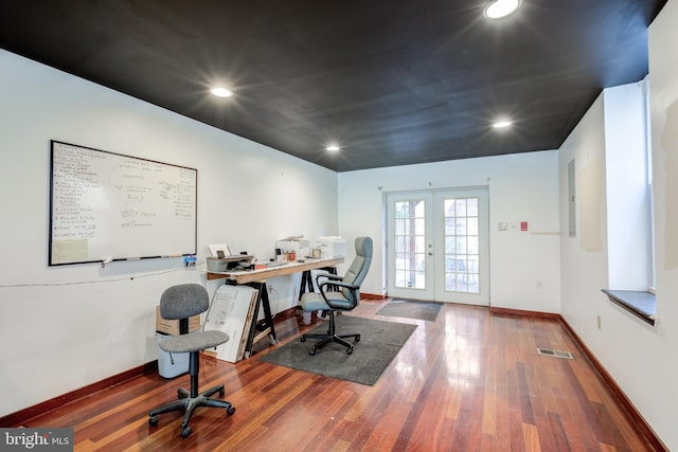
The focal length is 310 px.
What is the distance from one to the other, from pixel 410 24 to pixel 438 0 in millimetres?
209

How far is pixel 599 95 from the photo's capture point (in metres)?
2.63

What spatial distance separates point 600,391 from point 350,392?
194 cm

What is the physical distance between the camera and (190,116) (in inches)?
125

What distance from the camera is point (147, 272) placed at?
9.12 ft

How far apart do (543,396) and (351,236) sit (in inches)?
155

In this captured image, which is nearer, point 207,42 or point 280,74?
point 207,42

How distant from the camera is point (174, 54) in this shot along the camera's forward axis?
200 centimetres

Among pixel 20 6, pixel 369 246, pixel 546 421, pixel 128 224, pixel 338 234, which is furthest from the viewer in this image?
pixel 338 234

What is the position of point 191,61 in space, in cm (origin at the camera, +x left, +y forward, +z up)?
(99, 209, 110)

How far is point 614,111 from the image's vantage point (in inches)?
97.5

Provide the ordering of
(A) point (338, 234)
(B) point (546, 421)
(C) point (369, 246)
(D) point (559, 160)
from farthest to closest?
(A) point (338, 234)
(D) point (559, 160)
(C) point (369, 246)
(B) point (546, 421)

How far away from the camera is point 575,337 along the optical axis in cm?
350

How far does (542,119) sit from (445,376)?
2764 mm

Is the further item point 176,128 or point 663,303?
point 176,128

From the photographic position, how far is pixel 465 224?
516 cm

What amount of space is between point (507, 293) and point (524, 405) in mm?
2830

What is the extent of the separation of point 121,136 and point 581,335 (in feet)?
16.0

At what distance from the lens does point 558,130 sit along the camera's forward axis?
11.9 ft

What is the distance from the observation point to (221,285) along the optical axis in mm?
3486

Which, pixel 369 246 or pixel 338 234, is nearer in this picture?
pixel 369 246

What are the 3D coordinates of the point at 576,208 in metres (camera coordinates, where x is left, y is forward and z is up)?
(-2.60, 3.39, 0.20)

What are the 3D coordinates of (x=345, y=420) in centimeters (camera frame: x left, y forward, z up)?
(-5, 207, -130)
